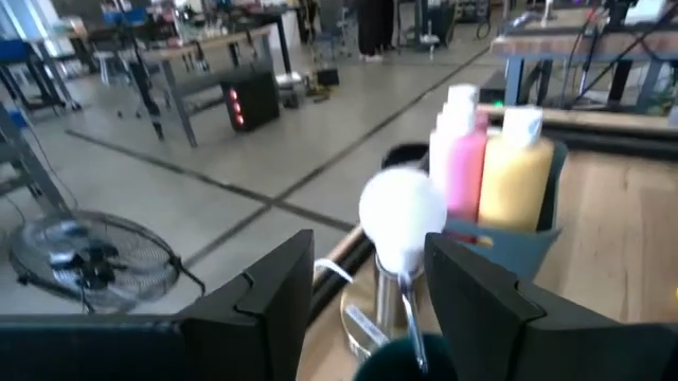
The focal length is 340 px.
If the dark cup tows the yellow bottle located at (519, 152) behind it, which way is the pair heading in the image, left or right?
Left.
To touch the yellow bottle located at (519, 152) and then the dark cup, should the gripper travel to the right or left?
Left.
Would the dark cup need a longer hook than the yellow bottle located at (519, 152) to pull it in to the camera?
No.
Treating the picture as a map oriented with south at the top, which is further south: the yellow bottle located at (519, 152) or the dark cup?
The yellow bottle.
